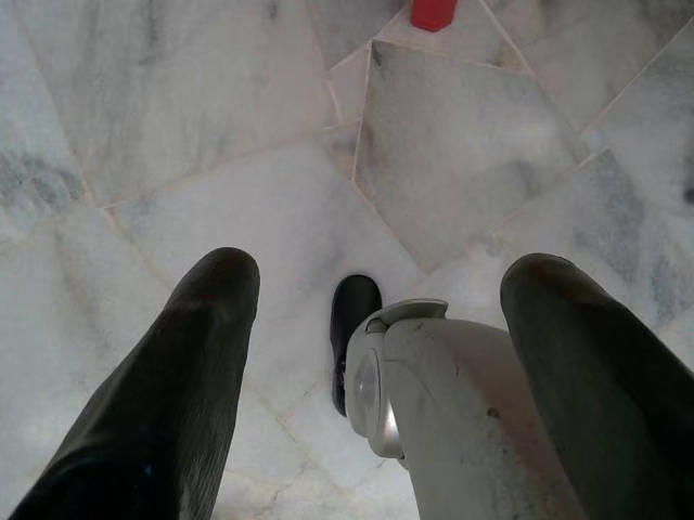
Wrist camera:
pixel (x=7, y=274) camera distance: 61 centimetres
pixel (x=46, y=171) z distance from camera: 61 centimetres
depth of pixel (x=480, y=47): 65 centimetres
pixel (x=46, y=171) distance from pixel (x=3, y=83): 13 centimetres
